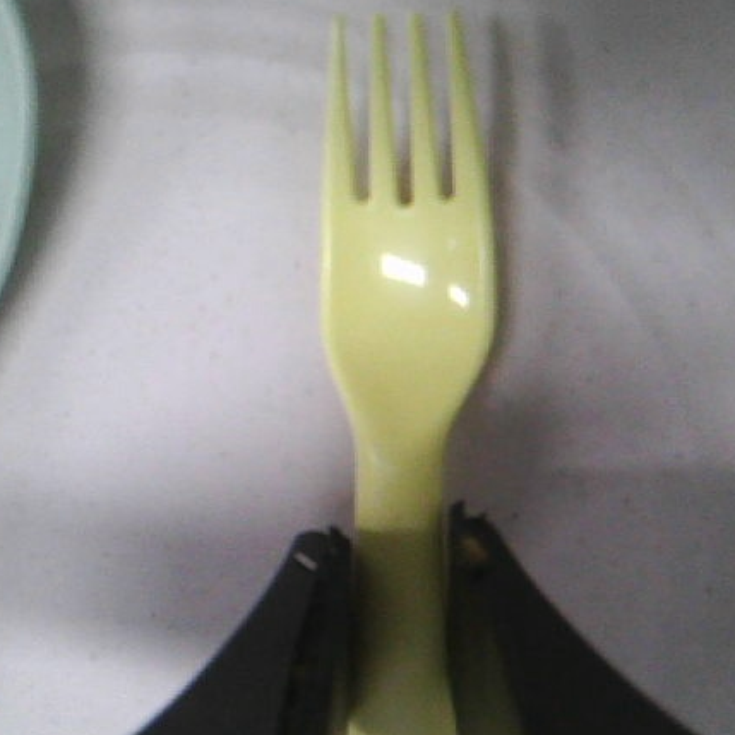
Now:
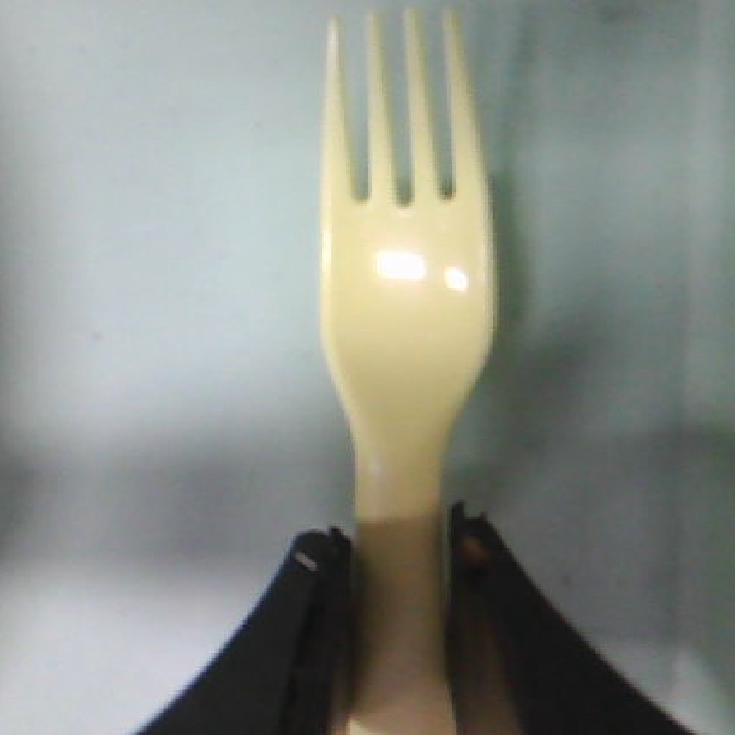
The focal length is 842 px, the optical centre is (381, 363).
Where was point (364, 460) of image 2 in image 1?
moved
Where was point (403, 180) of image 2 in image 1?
moved
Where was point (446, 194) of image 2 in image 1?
moved
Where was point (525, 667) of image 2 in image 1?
on the gripper
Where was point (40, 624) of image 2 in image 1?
out of view
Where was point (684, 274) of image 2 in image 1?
out of view
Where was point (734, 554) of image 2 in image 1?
out of view
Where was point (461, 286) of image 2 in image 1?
moved
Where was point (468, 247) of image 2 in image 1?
moved
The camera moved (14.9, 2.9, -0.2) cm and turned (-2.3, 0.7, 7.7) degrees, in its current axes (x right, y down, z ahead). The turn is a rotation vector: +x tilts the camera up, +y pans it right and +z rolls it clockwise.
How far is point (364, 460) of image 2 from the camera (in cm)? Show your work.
Same point in image 1: it moved, so can't triangulate
Depth by eye ≈ 11.3 cm
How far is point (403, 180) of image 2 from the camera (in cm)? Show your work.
Same point in image 1: it moved, so can't triangulate
Depth by eye ≈ 11.9 cm
